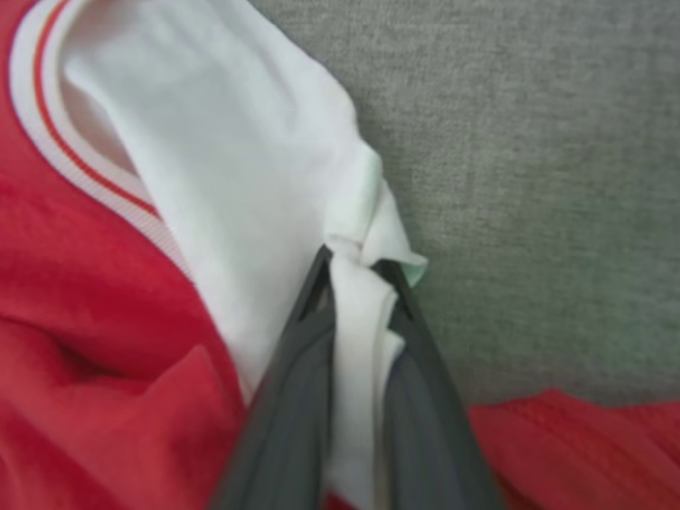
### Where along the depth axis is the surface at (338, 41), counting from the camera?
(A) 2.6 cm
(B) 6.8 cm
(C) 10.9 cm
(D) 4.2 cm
C

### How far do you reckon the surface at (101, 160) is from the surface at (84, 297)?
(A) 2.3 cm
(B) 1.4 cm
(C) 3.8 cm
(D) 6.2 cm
C

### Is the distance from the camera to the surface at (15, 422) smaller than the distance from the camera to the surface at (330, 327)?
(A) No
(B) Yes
A

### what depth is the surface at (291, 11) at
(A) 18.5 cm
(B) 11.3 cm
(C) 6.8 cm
B

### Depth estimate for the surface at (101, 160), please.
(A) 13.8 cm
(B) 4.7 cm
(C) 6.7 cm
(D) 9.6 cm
D

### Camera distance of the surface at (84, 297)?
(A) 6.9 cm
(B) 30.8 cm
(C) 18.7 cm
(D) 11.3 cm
D

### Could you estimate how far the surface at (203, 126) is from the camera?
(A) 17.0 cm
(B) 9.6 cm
B

